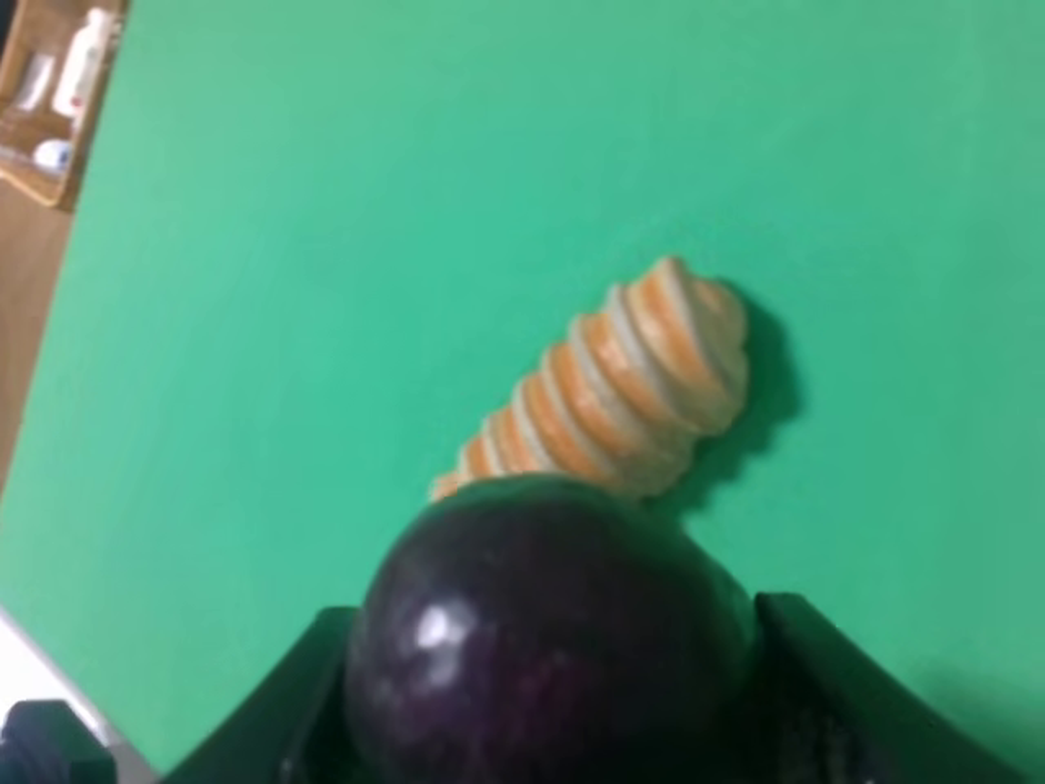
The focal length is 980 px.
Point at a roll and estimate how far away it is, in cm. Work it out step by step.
Position in the image: (611, 394)
Endpoints: (543, 359), (674, 482)
Size in pixels = √((674 − 543)² + (482 − 359)²) = 180 px
Real size ≈ 5.9 cm
Depth = focal length × real size ÷ size in pixels = 980 × 5.9 ÷ 180 = 32.1 cm
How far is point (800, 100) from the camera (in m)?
0.33
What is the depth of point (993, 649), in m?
0.26
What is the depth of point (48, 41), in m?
1.43
